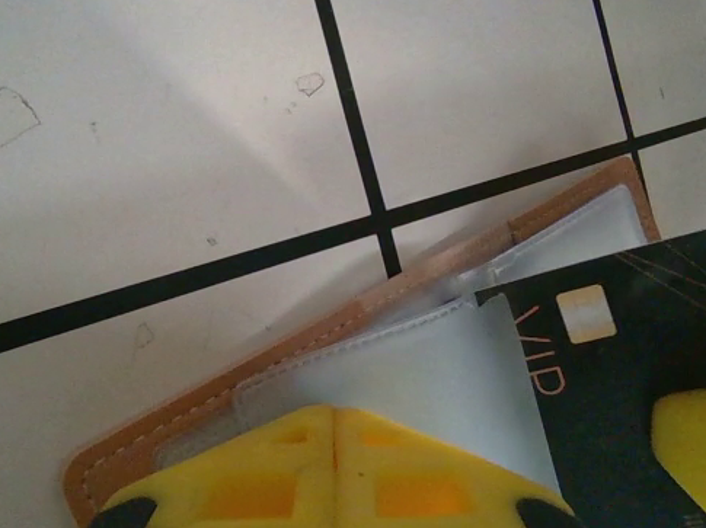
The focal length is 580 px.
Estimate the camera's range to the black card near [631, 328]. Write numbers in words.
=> four inches
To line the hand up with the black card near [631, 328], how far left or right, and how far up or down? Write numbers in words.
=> two inches to the right, then zero inches up
